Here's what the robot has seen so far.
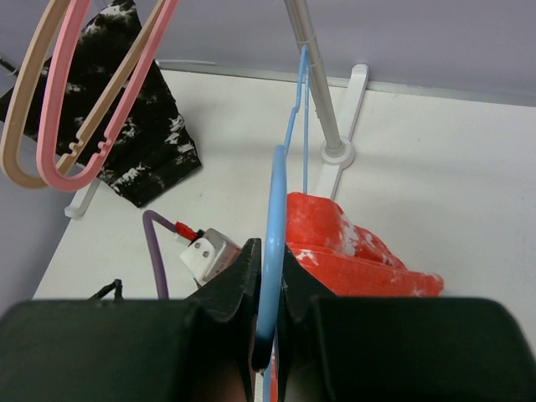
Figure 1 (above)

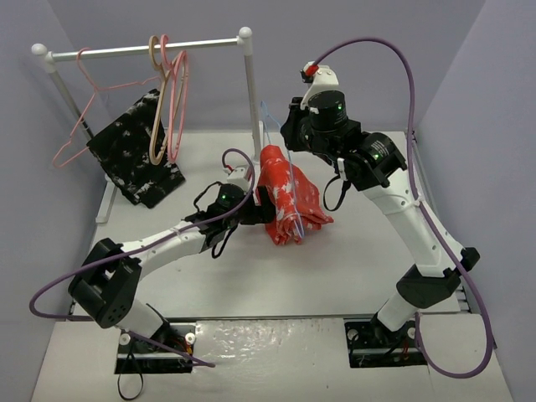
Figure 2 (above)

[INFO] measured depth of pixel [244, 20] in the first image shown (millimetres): 622
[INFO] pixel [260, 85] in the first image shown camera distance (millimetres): 714
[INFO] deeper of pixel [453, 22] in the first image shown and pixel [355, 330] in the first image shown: pixel [453, 22] in the first image shown
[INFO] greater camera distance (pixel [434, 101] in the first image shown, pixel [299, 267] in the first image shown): pixel [434, 101] in the first image shown
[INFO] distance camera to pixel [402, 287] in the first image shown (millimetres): 317
